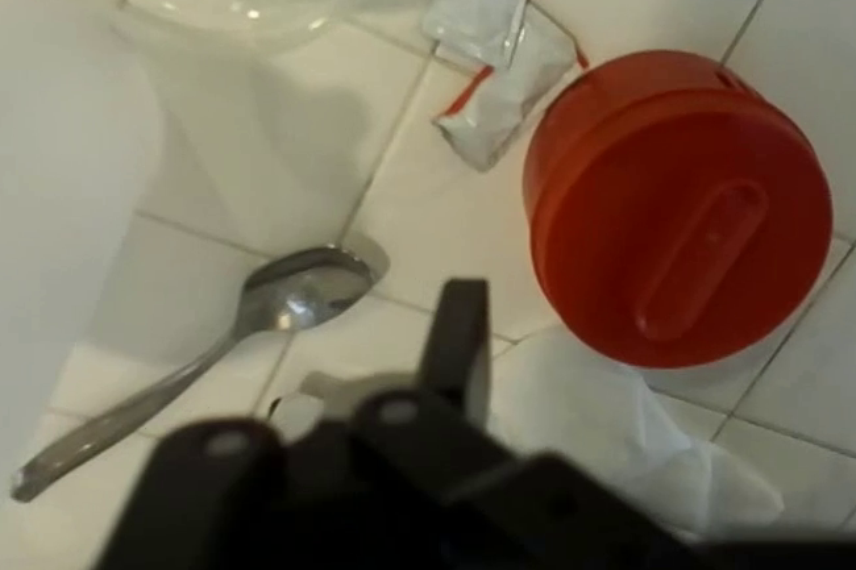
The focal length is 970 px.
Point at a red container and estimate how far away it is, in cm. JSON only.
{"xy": [674, 175], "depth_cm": 35.5}
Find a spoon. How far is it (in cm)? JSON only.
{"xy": [311, 283], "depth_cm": 39.9}
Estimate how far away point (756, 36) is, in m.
0.404
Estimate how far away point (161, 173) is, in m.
0.389
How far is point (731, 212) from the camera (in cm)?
36.1
